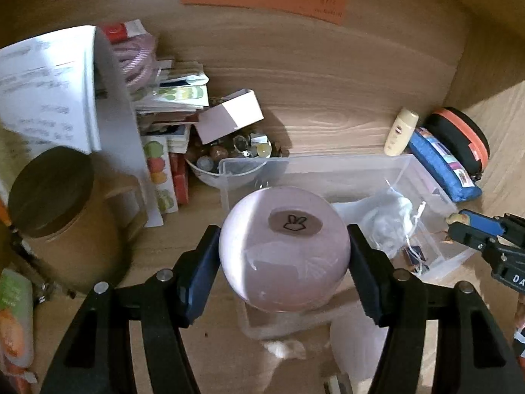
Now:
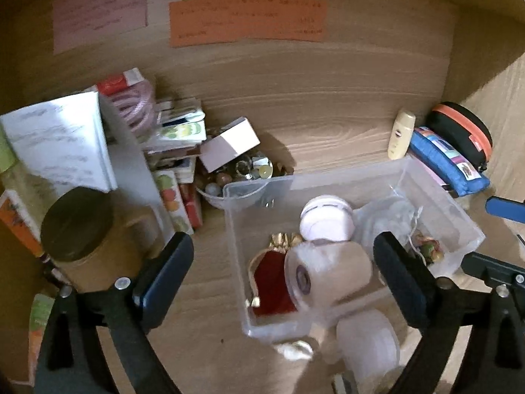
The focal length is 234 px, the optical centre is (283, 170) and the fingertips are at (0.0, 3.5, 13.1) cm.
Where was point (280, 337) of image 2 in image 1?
[270, 334]
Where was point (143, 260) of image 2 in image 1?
[121, 237]
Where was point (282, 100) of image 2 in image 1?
[289, 79]
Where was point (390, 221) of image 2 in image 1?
[394, 218]
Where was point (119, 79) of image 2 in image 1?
[118, 29]
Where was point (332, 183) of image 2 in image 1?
[329, 171]
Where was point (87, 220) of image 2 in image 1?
[64, 187]
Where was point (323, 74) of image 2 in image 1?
[334, 58]
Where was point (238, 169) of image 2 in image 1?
[235, 144]
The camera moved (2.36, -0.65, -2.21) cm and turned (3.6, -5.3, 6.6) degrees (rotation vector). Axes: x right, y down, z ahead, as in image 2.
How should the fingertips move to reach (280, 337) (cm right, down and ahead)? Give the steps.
Same point in image 1: (270, 334)
Lens distortion: too large to triangulate
Estimated depth ≈ 16.8 cm
Right of the camera ≈ -0.3 cm
Down from the camera ≈ 14.8 cm
From the fingertips = (right, down, depth) − fingertips = (-0.3, 14.8, 16.8) − (0.0, 3.5, 13.1) = (-0.3, 11.3, 3.7) cm
Between the fingers? no
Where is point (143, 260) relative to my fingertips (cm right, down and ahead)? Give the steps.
Same point in image 1: (121, 237)
Lens distortion: significant, but it mostly cancels in the depth
With the camera's turn undone = (121, 237) rotated by (-3.6, 5.3, -6.6) degrees = (157, 265)
Disparity in x = 157 − 143 = 14 px
Pixels from centre = 157 − 283 = -126 px
Depth = (focal length × move right − pixels from centre × move ahead) / disparity = (234 × 2.36 − (-126) × (-2.21)) / 14 = (552.24 − 278.46) / 14 = 273.78 / 14 = 19.6 cm
Right of the camera ≈ -14.5 cm
Down from the camera ≈ 9.3 cm
From the fingertips = (right, down, depth) − fingertips = (-14.5, 9.3, 19.6) − (0.0, 3.5, 13.1) = (-14.5, 5.8, 6.5) cm
Between the fingers? no
